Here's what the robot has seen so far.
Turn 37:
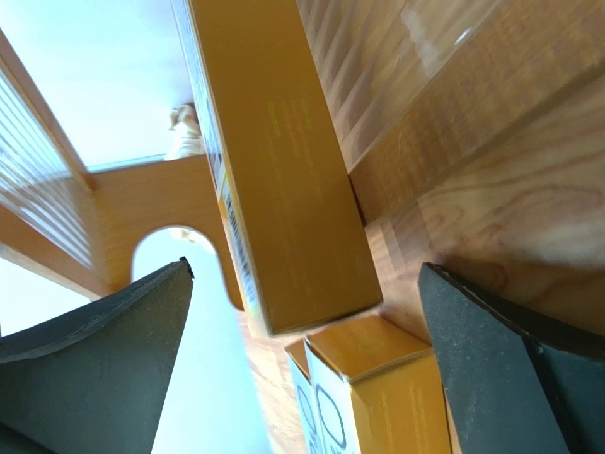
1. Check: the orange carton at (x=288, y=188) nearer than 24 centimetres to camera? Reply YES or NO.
YES
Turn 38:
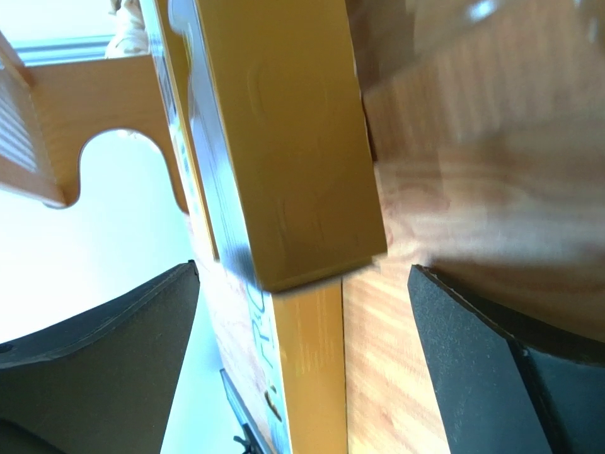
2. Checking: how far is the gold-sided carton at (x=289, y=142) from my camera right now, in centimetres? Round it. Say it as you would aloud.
eleven centimetres
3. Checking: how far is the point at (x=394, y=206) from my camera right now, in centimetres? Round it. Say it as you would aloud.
sixteen centimetres
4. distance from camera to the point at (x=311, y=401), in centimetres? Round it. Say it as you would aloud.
twenty-four centimetres
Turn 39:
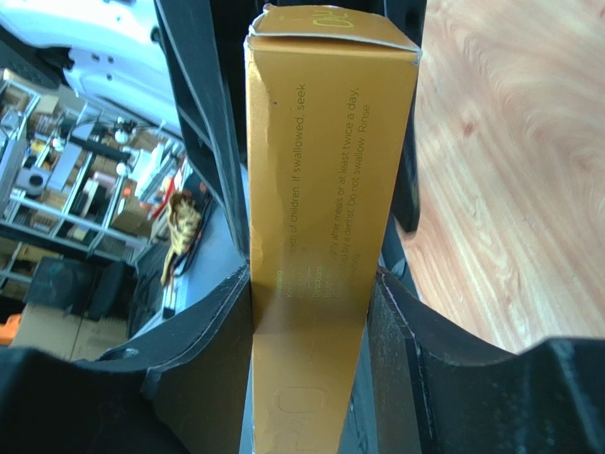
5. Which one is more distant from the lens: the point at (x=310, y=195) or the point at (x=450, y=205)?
the point at (x=450, y=205)
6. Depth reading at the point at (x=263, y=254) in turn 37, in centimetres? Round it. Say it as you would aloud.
fourteen centimetres
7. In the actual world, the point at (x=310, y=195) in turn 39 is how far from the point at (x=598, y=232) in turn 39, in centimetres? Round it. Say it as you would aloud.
twenty-seven centimetres
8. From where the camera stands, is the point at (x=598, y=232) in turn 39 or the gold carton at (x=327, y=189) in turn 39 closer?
the gold carton at (x=327, y=189) in turn 39
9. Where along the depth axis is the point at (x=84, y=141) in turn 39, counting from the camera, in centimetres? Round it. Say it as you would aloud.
eighty-one centimetres
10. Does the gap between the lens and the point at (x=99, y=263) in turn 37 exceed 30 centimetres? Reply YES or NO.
YES
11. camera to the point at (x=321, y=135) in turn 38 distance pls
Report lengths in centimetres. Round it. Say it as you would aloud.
eleven centimetres
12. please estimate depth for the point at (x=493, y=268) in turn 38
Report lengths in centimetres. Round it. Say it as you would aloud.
twelve centimetres
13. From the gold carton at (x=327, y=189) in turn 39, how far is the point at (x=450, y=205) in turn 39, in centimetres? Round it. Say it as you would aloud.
thirty-two centimetres
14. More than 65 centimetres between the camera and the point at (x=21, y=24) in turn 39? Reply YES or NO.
NO
